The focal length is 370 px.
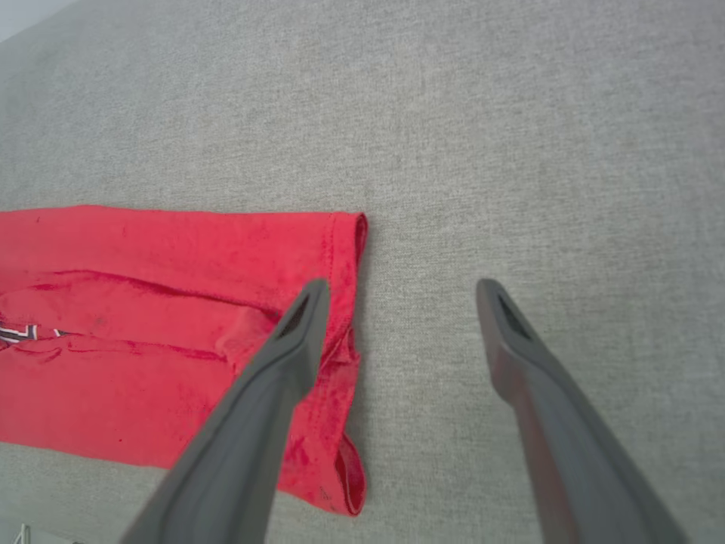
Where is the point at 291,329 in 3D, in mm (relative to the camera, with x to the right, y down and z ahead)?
(-17, 14, 90)

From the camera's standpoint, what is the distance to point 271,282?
0.189 meters

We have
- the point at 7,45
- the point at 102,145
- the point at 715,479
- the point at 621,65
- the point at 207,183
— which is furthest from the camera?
the point at 7,45

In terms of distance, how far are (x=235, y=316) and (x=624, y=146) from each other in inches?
7.73

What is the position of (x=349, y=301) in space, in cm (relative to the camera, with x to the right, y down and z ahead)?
(-0.6, 1.4, 17.0)

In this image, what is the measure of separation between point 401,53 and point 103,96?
0.244 meters

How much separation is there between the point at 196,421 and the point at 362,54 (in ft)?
0.710

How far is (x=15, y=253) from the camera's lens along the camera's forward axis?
26.6cm

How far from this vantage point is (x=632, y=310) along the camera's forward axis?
0.136 meters

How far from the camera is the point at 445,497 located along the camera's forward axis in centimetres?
15.3

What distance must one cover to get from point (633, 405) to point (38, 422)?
0.332 meters

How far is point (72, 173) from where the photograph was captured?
0.924 ft

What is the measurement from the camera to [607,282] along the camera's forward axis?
0.141 metres

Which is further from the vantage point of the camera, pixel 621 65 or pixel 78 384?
pixel 78 384

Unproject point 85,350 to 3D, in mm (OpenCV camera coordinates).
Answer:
(-170, 48, 238)

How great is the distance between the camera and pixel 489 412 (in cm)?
15.0

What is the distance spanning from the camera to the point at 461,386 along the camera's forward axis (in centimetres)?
15.6

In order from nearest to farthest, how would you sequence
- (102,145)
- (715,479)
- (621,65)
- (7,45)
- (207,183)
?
(715,479)
(621,65)
(207,183)
(102,145)
(7,45)

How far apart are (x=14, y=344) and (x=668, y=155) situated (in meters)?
0.396

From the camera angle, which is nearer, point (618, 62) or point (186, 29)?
point (618, 62)

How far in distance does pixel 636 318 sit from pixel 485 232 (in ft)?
0.228

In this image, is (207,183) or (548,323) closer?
(548,323)

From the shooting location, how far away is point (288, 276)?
185 millimetres
